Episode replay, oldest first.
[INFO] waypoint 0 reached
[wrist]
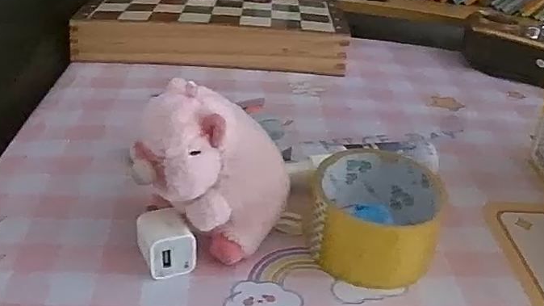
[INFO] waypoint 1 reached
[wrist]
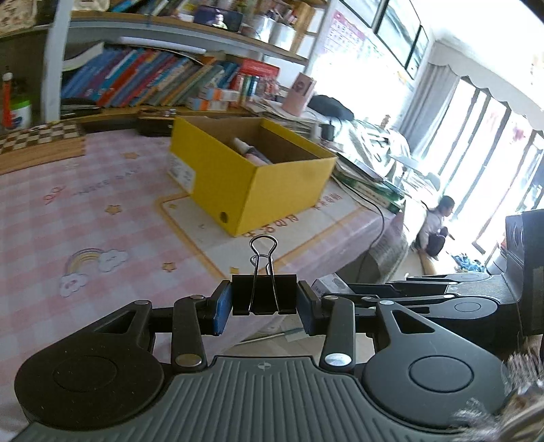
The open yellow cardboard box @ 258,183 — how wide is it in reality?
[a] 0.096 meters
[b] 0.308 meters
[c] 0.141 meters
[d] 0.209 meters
b
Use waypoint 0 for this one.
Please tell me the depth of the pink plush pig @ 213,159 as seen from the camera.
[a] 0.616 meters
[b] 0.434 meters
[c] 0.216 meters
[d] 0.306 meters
d
